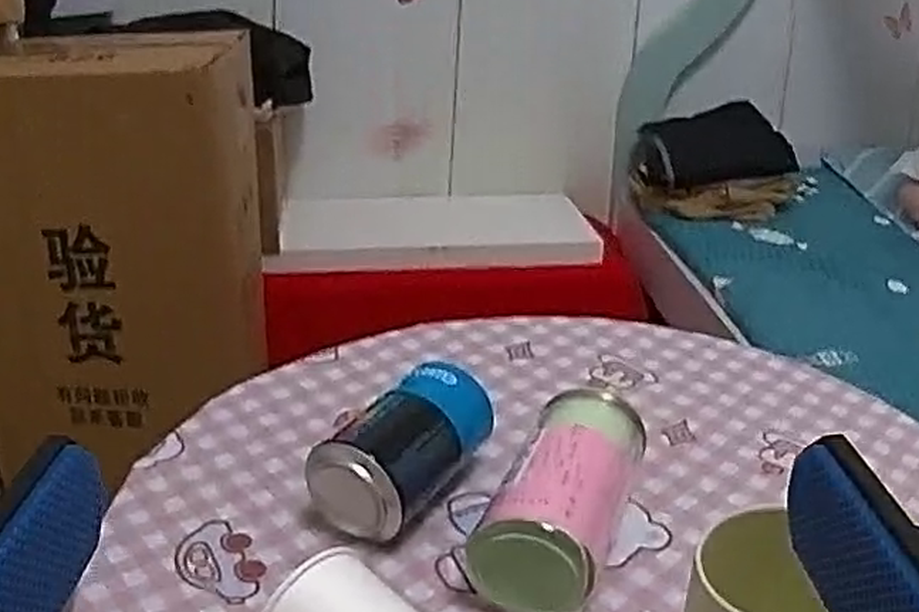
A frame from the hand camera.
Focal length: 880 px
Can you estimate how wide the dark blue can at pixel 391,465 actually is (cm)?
6.3 centimeters
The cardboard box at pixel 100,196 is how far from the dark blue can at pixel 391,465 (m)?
0.837 meters
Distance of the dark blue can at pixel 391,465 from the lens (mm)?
443 millimeters
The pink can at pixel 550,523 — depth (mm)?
387 millimeters
